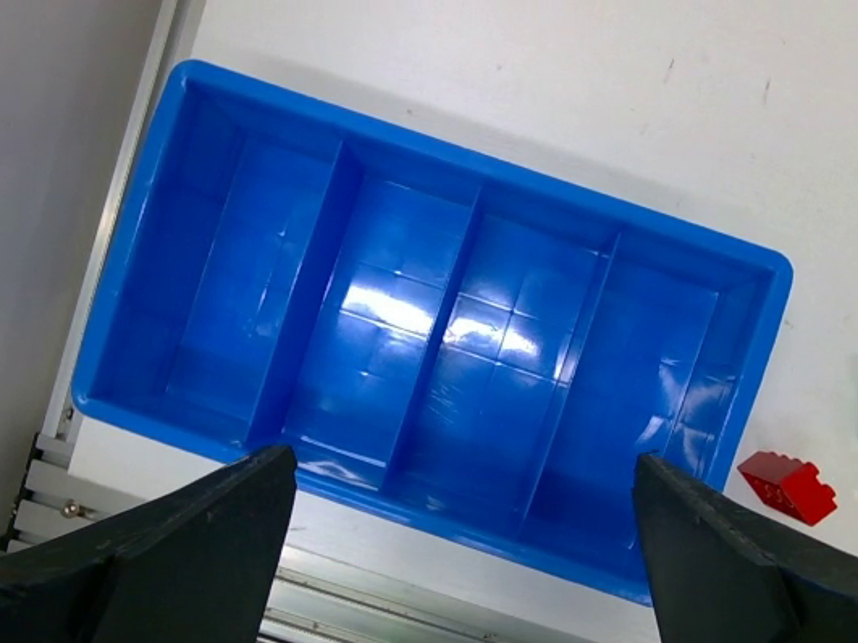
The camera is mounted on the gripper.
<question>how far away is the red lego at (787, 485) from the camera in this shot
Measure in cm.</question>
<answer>35.6</answer>
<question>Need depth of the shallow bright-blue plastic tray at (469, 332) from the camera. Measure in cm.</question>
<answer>41.2</answer>
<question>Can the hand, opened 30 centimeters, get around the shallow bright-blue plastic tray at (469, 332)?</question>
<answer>yes</answer>
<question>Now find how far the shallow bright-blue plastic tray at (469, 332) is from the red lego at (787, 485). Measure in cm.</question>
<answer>21.0</answer>
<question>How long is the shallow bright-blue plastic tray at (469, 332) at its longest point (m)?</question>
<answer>0.348</answer>
